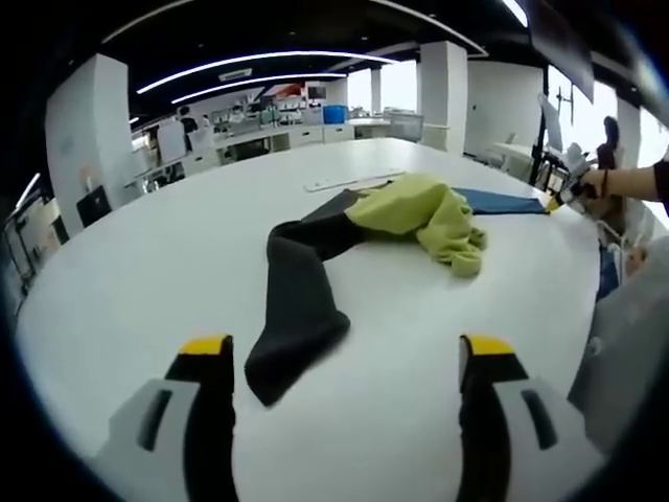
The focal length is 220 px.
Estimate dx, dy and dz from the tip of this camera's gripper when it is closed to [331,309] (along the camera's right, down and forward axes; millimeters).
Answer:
(-9, 8, 76)

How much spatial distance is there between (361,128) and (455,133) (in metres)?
2.147

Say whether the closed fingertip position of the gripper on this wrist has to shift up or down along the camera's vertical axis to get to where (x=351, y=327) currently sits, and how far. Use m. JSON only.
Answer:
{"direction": "down", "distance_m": 0.029}

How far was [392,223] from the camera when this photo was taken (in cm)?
29.6

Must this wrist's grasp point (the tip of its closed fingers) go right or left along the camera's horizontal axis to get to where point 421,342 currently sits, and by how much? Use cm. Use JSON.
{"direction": "right", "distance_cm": 7.6}

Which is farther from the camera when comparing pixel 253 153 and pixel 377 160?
pixel 253 153

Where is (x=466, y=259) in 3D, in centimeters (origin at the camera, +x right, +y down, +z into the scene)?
(15.3, 1.8, 24.5)

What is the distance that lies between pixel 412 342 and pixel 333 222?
0.627 feet

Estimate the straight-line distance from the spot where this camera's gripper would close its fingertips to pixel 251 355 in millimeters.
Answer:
85

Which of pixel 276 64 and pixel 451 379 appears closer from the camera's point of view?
pixel 451 379

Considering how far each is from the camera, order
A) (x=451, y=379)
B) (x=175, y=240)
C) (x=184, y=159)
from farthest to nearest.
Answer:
(x=184, y=159)
(x=175, y=240)
(x=451, y=379)

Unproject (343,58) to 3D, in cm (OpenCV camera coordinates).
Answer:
(-1.2, -561.5, 483.5)

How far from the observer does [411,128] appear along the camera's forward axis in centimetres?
248.2

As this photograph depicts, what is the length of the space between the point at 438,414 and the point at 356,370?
3.18 inches

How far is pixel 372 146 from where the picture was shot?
0.948 meters

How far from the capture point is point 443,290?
236mm

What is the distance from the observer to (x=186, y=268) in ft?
0.924

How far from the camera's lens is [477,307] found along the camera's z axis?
0.209 metres

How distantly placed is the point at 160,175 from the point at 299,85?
4.956m

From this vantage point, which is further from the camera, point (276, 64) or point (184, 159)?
point (276, 64)

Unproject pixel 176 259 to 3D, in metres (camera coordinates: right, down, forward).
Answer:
(-0.288, 0.024, 0.299)

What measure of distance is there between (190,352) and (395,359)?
0.160m

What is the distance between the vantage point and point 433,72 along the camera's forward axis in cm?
319.3

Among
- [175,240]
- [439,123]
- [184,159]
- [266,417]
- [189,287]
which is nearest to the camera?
[266,417]

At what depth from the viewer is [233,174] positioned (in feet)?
2.351

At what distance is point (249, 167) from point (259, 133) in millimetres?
2007

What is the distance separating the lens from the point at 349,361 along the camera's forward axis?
174mm
